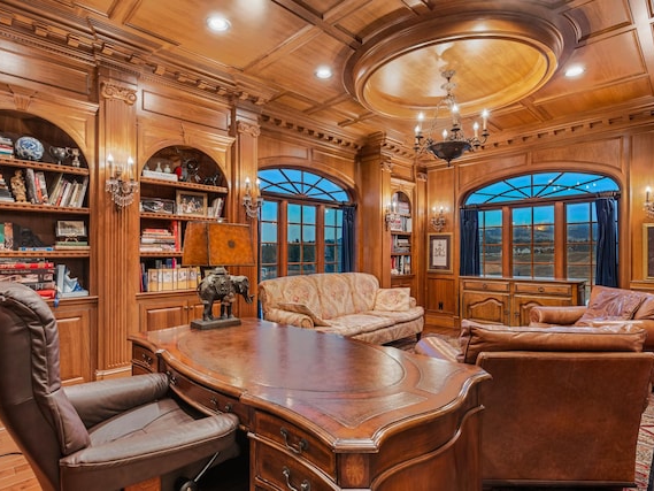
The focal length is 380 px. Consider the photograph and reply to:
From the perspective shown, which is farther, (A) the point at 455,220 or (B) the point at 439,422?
(A) the point at 455,220

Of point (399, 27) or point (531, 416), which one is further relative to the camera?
point (399, 27)

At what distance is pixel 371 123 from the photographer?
5394 mm

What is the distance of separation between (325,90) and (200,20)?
166 centimetres

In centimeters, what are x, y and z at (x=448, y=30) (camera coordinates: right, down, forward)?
(92, -163, 288)

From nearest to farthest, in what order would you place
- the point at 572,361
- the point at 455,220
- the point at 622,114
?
the point at 572,361 < the point at 622,114 < the point at 455,220

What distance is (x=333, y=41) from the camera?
3.27 meters

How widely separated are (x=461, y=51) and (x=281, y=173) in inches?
106

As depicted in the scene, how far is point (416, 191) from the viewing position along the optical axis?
6905 millimetres

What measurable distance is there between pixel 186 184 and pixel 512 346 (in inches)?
125

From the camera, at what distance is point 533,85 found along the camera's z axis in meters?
3.85

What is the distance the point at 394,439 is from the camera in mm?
1053

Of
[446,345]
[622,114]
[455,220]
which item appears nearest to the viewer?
[446,345]

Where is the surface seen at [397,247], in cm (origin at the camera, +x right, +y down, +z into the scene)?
(122, 4, 661)

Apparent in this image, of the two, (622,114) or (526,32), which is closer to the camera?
(526,32)

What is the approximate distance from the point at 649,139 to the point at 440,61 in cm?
326

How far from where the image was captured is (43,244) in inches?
122

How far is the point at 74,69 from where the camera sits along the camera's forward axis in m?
3.09

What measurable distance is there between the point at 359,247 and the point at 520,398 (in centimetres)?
430

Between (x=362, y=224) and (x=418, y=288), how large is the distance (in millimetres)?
1763

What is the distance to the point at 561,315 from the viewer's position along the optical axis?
13.6ft

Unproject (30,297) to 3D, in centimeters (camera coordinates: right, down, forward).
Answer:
(-83, 14, 103)

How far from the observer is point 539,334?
1.89 metres
